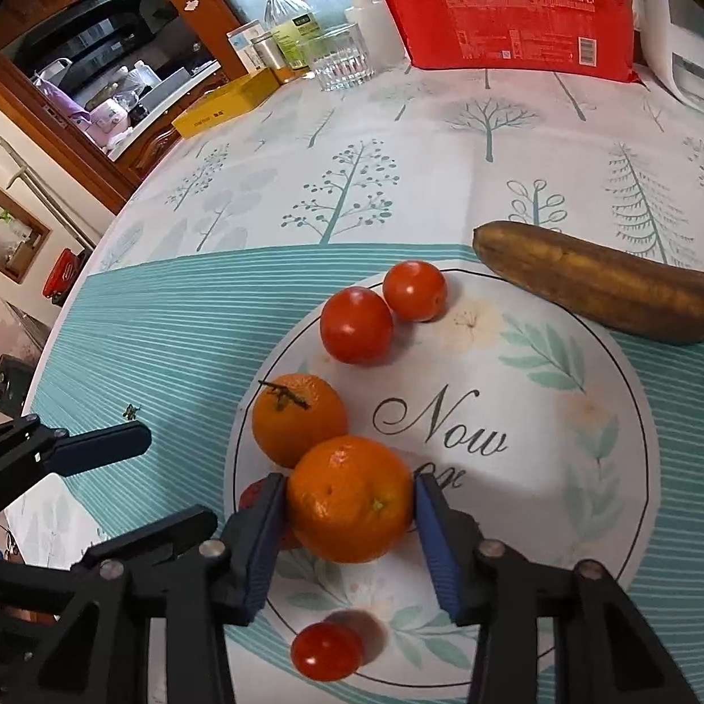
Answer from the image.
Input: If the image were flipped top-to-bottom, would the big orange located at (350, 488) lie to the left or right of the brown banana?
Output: Left
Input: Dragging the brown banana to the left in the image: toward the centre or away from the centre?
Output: Toward the centre
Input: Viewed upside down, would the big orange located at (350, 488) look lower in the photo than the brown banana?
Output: No
